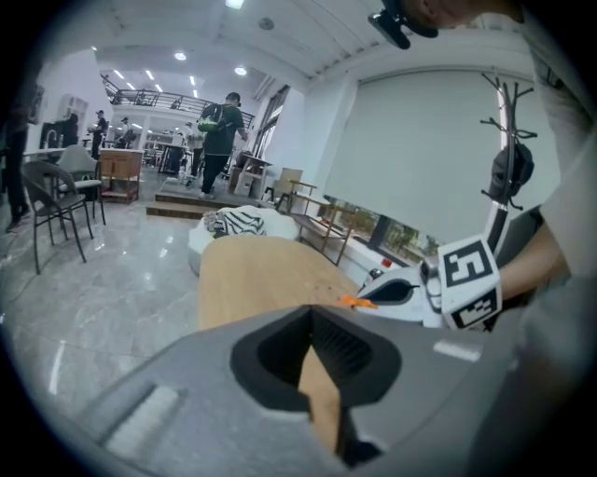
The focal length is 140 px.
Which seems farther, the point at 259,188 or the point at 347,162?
the point at 259,188

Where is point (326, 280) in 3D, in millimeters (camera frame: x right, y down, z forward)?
(81, 162, 472)

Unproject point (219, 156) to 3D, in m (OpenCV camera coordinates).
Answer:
(-1.113, -1.029, 1.573)

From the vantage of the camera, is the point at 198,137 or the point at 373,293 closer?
the point at 373,293

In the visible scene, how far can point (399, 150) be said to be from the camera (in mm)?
1027

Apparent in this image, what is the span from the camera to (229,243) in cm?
48.3

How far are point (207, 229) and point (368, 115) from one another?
2023 mm

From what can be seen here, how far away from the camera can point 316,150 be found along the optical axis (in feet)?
5.457

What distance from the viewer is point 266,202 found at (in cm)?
159.1

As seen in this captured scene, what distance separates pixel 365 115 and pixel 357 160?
0.606 m

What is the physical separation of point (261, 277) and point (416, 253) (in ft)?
5.727

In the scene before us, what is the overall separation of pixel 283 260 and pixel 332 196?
1368 mm

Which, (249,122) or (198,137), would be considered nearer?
(198,137)

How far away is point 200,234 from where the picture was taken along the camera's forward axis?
0.889 metres

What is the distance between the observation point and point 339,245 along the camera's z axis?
4.237 feet

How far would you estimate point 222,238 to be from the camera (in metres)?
0.502

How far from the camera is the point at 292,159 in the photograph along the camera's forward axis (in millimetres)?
2117

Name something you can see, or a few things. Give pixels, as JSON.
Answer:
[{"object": "star", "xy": [360, 301]}]
